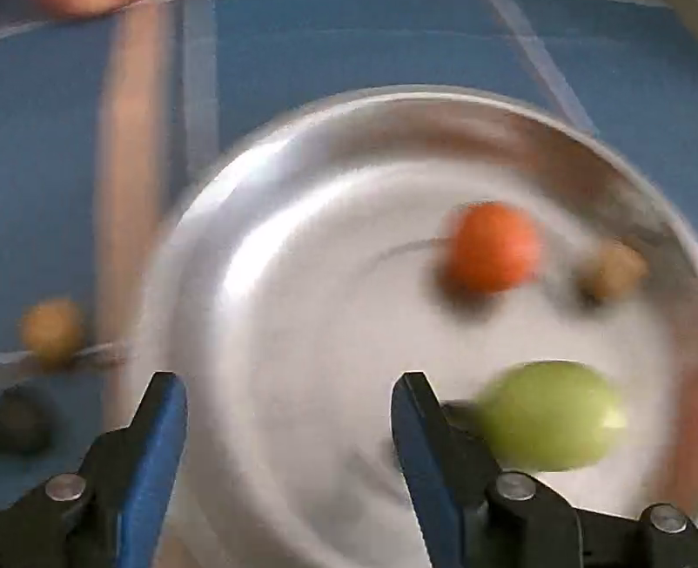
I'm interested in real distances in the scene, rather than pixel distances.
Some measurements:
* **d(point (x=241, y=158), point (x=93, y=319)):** 8.7cm
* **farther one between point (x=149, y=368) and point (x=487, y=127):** point (x=487, y=127)
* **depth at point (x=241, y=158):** 19.9cm
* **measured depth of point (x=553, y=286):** 22.6cm
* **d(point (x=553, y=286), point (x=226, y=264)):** 14.1cm
